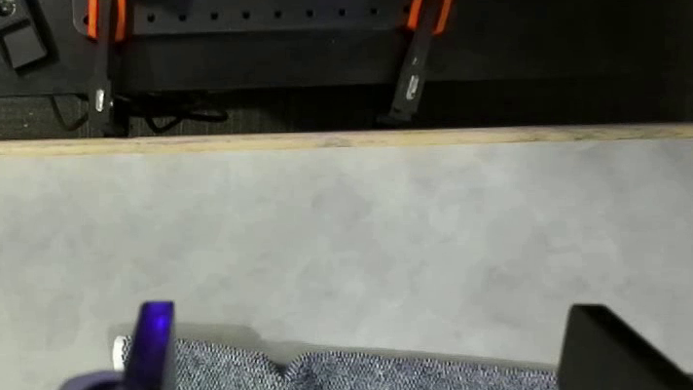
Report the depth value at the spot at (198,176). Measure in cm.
The depth is 56.8 cm.
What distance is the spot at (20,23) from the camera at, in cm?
It's roughly 56.0 cm from the lens.
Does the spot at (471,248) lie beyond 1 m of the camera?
No
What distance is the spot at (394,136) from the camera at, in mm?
The depth is 586 mm.
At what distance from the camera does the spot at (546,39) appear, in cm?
62.4 cm, roughly.
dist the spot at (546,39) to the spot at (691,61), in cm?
I get 94.5 cm.
